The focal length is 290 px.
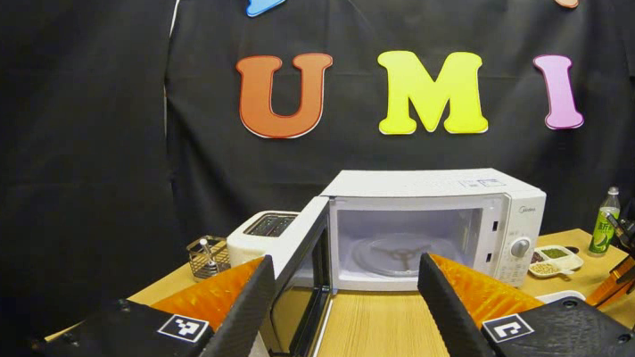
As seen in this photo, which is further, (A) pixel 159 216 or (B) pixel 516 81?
(A) pixel 159 216

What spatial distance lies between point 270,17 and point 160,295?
942mm

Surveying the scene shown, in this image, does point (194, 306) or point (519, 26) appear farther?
point (519, 26)

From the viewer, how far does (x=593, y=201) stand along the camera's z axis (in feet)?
2.181

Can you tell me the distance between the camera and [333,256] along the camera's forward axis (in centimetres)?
48.6

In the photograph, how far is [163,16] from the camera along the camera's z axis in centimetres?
72.9

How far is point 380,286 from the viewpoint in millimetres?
513

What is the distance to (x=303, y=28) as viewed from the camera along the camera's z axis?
31.33 inches

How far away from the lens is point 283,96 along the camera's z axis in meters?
0.833

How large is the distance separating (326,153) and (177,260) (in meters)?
0.678

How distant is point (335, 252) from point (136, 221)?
2.177ft

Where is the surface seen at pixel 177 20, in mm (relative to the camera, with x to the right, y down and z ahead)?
(-544, -615, 803)

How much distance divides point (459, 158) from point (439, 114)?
0.534 feet

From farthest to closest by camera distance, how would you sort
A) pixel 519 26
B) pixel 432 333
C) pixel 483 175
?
pixel 519 26 > pixel 483 175 > pixel 432 333

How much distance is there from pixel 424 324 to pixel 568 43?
1055 mm

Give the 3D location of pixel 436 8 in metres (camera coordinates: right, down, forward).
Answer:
(0.377, -0.619, 0.709)

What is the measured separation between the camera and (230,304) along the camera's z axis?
0.104m

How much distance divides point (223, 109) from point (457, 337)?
0.897 m

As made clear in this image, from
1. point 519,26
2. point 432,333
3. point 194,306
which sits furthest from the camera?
point 519,26

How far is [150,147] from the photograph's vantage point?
798mm

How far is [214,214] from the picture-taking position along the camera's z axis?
0.924m

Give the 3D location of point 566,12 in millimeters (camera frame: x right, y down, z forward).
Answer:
(887, -644, 549)

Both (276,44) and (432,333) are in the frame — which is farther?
(276,44)
